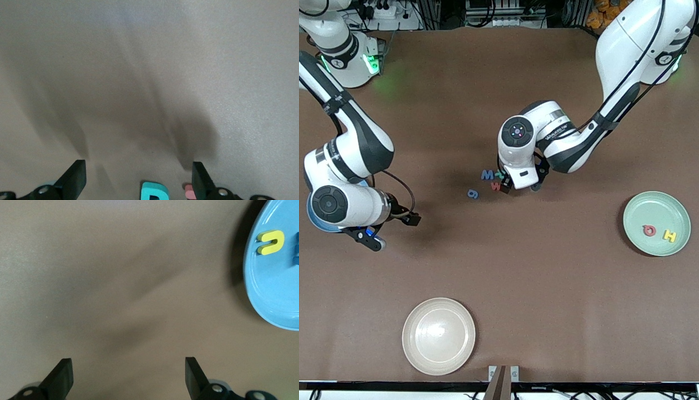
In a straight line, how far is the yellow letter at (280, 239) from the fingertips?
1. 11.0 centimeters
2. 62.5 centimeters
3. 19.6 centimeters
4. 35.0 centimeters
3. 19.6 centimeters
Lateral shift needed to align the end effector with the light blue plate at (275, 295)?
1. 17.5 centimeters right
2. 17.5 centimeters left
1. 17.5 centimeters right
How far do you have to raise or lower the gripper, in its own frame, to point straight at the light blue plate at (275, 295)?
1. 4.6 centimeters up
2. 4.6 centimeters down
1. 4.6 centimeters up
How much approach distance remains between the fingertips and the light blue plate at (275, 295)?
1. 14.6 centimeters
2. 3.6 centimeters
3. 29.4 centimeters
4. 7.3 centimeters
4. 7.3 centimeters
